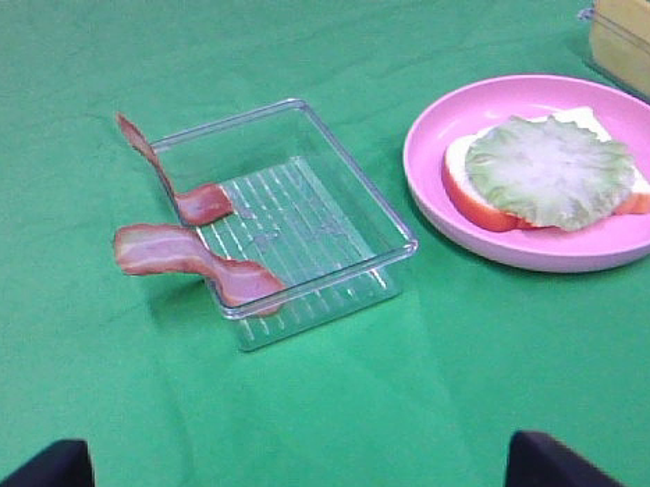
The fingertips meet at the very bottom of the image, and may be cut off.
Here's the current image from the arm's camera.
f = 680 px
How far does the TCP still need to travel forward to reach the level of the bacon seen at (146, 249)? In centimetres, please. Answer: ~29.9 cm
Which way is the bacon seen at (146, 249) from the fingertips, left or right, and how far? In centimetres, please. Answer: 8.6 cm left
